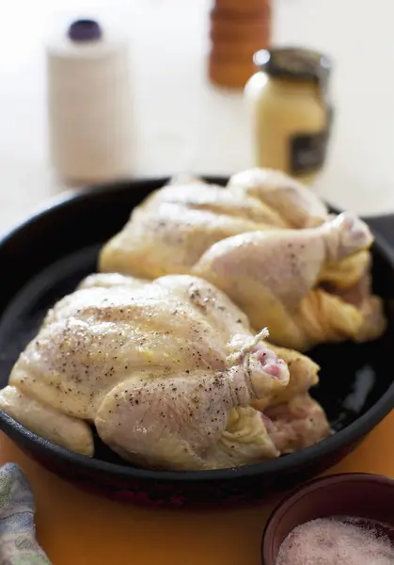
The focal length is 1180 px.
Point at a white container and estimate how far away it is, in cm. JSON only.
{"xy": [90, 104], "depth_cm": 96.3}
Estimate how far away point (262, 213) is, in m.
0.793
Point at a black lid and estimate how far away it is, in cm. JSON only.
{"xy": [293, 63], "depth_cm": 91.6}
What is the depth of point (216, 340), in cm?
70.3
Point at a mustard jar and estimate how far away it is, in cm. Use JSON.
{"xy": [290, 110], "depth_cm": 92.7}
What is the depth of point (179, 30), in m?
1.251
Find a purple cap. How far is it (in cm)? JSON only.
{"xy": [85, 30], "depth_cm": 93.6}
